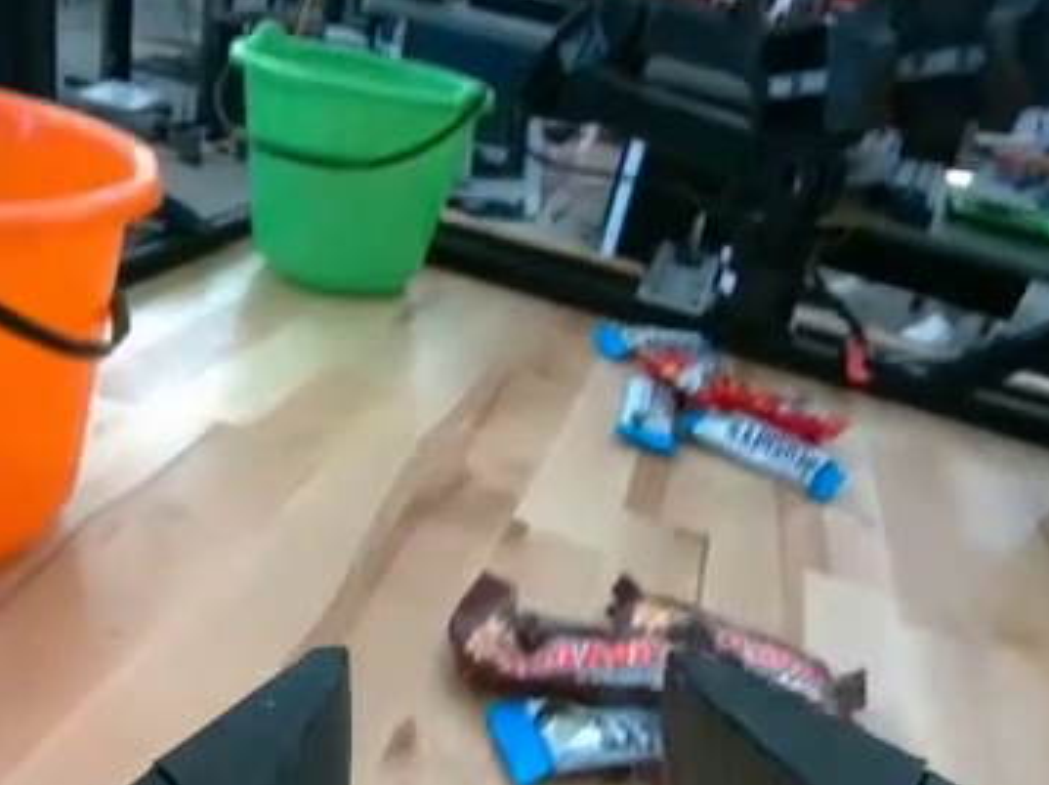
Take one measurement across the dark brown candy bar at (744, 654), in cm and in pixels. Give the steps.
Real size ≈ 9.5 cm
Opposite edges: (614, 602), (864, 702)
Size in pixels = √((864 - 614)² + (702 - 602)²) = 269 px
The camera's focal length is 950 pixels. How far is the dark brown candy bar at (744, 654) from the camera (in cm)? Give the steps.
Depth = focal length × real size / size in pixels = 950 × 9.5 / 269 = 33.6 cm
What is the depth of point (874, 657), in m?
0.384
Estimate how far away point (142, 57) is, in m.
4.269
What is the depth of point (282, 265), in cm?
62.1
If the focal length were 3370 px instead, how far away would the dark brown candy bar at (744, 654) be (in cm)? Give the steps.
Depth = focal length × real size / size in pixels = 3370 × 9.5 / 269 = 119.0 cm
